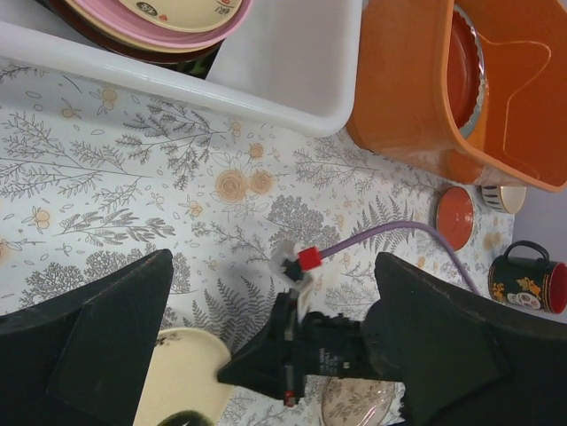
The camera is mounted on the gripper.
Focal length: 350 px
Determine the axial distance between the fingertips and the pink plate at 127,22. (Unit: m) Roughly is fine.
Roughly 0.22 m.
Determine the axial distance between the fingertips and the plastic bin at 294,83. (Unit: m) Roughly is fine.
Roughly 0.28 m.
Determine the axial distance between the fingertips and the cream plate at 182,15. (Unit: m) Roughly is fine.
Roughly 0.26 m.
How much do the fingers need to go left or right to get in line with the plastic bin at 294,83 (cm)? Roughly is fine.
About 2 cm right.
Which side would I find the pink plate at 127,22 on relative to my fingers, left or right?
It's left for the pink plate at 127,22.
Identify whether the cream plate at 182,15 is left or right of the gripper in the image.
Easy: left.
